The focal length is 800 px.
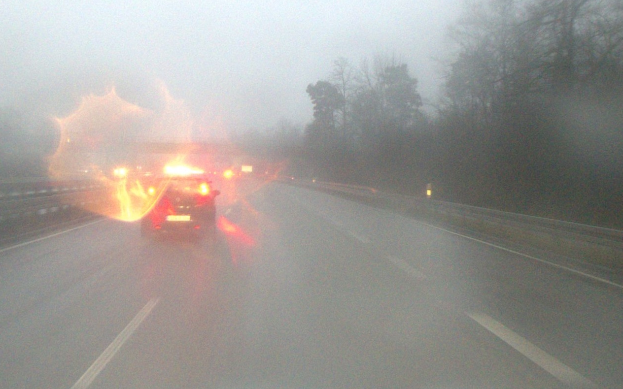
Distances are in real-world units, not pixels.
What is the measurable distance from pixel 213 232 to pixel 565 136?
77.6ft

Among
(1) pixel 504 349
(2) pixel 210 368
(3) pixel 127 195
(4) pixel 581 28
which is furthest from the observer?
(4) pixel 581 28

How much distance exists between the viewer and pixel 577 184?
3445cm

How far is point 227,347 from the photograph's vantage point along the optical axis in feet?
23.1

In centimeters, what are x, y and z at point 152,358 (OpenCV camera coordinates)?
(-132, 129, 659)

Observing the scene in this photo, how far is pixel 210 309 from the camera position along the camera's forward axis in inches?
354

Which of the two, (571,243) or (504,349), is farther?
(571,243)

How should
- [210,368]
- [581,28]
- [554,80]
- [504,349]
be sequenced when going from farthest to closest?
[581,28] → [554,80] → [504,349] → [210,368]

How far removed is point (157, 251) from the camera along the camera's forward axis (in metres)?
16.1

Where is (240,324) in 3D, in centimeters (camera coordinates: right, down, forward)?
(-71, 122, 791)

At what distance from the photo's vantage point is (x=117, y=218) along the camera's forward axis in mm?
15834

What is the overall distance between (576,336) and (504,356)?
158cm

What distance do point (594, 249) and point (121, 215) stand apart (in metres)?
10.6

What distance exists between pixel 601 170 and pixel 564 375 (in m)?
29.2

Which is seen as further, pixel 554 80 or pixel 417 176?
pixel 554 80

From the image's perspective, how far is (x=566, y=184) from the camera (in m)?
34.5

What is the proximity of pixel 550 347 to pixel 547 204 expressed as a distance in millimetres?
30110

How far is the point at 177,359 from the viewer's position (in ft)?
21.4

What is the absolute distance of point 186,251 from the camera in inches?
637

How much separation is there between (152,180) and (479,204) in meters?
33.0

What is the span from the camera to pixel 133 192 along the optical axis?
16.0m

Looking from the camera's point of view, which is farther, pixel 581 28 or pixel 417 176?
pixel 581 28

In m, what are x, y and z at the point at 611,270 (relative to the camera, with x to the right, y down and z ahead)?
(5.35, 1.29, 14.44)
